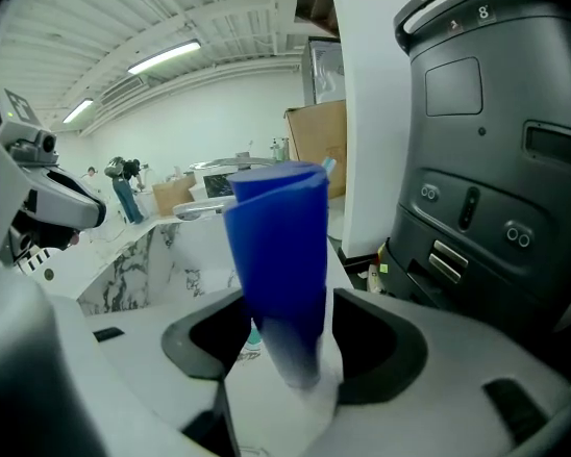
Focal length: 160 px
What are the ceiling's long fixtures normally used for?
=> Lighting the room
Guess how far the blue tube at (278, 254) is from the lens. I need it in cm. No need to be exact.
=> Roughly 6 cm
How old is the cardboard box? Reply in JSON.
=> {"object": "cardboard box", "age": null, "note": "can't tell from the photo"}
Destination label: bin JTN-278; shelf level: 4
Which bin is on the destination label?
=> Bin JTN-278
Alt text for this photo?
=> A robot gripper holds a blue, cup-like object in a white-walled workspace.
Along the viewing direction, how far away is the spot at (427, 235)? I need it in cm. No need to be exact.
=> Roughly 32 cm
